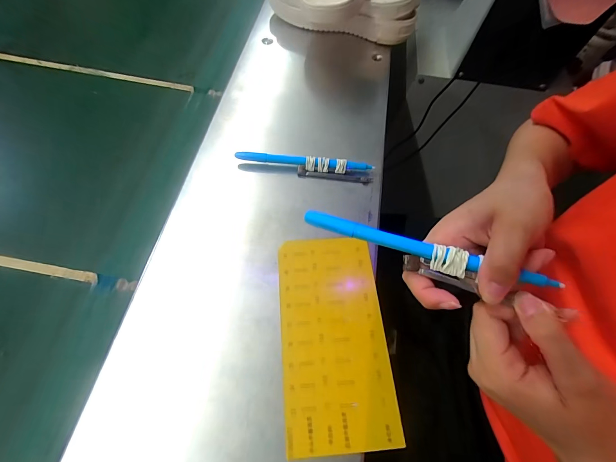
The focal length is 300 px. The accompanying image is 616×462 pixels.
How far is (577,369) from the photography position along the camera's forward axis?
16.1cm

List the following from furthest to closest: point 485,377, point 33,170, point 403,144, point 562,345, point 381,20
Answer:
point 403,144 > point 381,20 > point 33,170 > point 485,377 > point 562,345

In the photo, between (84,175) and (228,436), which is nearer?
(228,436)

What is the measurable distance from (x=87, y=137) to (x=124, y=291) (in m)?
0.243

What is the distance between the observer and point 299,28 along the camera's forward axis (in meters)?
0.504

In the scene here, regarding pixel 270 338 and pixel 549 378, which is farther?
pixel 270 338

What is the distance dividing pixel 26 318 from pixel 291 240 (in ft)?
0.918

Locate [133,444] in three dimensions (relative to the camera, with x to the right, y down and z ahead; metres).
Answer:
(-0.140, 0.171, 0.243)

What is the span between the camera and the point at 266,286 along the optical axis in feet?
1.008

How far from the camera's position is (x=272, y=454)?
0.805 feet

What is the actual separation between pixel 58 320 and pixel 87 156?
22.5 centimetres

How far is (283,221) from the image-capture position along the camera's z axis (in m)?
0.344

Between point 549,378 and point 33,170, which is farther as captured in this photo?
point 33,170

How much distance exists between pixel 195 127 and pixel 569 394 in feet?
1.603

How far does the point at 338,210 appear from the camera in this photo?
0.357m

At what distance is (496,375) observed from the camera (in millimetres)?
183

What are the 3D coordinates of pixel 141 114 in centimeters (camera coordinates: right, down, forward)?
(-24.4, -17.1, 44.4)

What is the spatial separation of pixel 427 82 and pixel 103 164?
1.825 feet

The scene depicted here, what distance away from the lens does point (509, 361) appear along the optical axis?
181mm

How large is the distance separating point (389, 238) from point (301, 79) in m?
0.363

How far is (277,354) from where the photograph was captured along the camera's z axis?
278 millimetres

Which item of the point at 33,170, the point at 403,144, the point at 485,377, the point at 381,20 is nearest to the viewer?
the point at 485,377

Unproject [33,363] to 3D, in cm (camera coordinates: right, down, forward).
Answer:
(-26.5, 12.8, 29.2)
